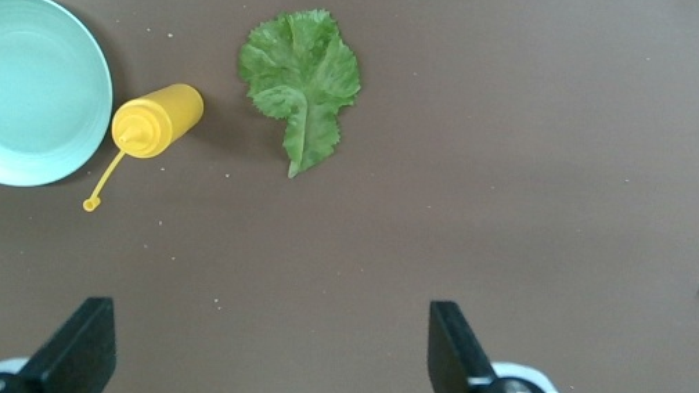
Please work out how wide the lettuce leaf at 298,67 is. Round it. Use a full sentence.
A grasp on the lettuce leaf at 298,67 requires a jaw opening of about 11cm.
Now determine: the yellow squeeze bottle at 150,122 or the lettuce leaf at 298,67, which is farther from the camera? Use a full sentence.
Of the yellow squeeze bottle at 150,122 and the lettuce leaf at 298,67, the more remote from the camera is the lettuce leaf.
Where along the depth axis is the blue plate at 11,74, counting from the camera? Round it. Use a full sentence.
The blue plate at 11,74 lies at roughly 55cm from the camera.
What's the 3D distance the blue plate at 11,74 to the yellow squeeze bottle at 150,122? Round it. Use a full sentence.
Measured in 3D, the distance from the blue plate at 11,74 to the yellow squeeze bottle at 150,122 is 24cm.
